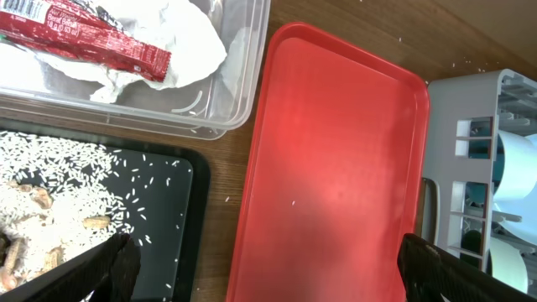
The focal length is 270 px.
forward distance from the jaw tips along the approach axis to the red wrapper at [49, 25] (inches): 6.1
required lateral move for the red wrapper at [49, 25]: left
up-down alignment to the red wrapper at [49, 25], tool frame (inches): up: 2.7
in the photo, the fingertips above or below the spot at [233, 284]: above
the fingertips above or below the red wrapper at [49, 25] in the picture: below
